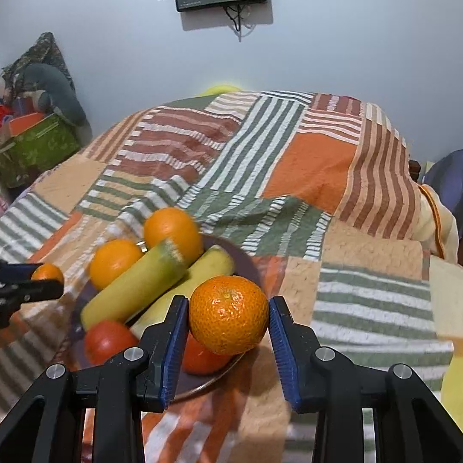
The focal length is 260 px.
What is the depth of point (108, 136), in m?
0.48
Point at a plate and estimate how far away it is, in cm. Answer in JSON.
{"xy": [190, 384], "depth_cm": 16.8}
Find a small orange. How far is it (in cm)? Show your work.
Pixel: (228, 307)
Opposite edges: (227, 276), (230, 355)
Apparent size = sqrt((230 - 227)^2 + (355 - 276)^2) = 79 px
Real size: about 3.7 cm
Distance = focal length * real size / apparent size = 260 * 3.7 / 79 = 12.2 cm
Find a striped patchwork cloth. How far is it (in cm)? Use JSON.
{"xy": [303, 180], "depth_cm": 35.0}
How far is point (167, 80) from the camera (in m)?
1.14
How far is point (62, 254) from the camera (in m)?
0.33
